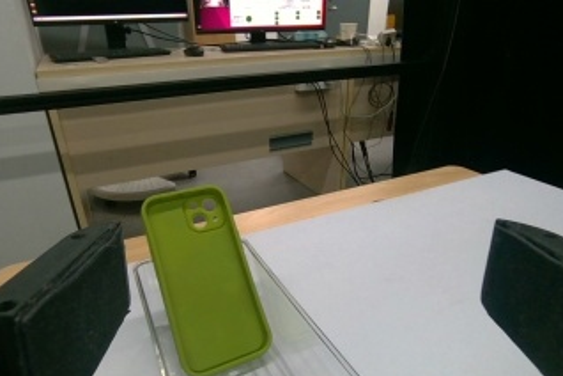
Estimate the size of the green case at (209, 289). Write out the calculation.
Actual size ≈ 15.5 cm
Opposite edges: (182, 190), (231, 368)
Apparent size = √((231 − 182)² + (368 − 190)²) = 185 px
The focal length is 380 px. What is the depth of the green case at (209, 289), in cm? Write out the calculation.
Depth = focal length × actual size ÷ apparent size = 380 × 15.5 ÷ 185 = 31.8 cm
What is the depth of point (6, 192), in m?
1.269
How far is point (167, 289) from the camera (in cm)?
31.1
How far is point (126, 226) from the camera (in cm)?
179.7
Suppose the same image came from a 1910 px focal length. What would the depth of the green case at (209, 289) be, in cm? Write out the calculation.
Depth = focal length × actual size ÷ apparent size = 1910 × 15.5 ÷ 185 = 160.0 cm
